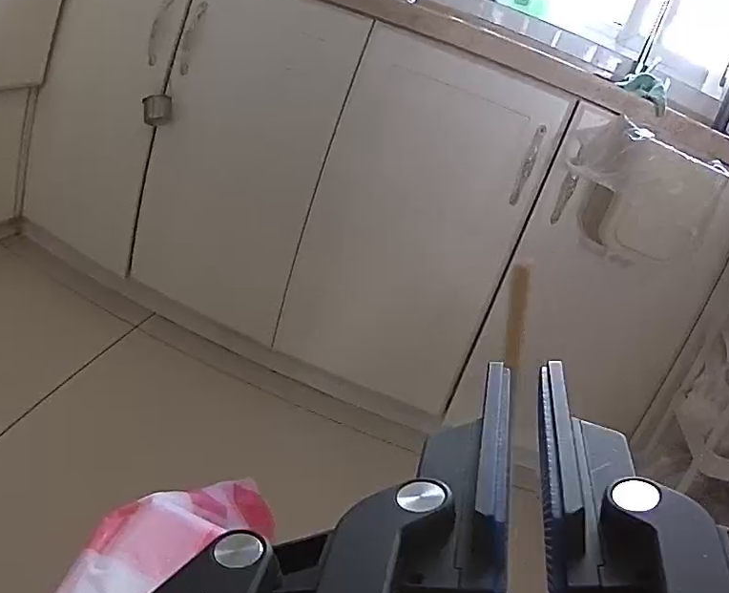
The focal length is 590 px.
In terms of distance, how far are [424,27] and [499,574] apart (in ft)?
3.192

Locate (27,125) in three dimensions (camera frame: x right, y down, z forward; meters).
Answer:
(-0.816, -0.354, 1.171)

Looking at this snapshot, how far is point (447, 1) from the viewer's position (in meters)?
1.360

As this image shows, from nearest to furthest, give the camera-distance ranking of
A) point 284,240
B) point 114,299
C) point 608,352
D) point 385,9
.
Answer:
point 385,9 → point 608,352 → point 284,240 → point 114,299

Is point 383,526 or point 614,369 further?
point 614,369

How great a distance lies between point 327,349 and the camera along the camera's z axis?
1.183 meters

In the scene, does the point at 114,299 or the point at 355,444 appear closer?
the point at 355,444

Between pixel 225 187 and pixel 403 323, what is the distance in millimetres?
428

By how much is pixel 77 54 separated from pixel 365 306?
32.46 inches

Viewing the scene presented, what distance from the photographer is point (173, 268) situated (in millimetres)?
1213

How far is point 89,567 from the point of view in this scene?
1.001 feet

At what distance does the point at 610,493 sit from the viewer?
0.077 meters

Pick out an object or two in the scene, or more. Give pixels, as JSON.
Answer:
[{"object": "chopstick", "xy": [515, 313]}]

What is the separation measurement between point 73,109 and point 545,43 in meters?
1.164

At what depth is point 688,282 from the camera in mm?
930

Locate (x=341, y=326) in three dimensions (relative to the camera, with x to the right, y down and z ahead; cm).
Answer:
(-4.7, 5.8, 115.2)

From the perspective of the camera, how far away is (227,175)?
1095 millimetres

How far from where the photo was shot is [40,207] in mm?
1265
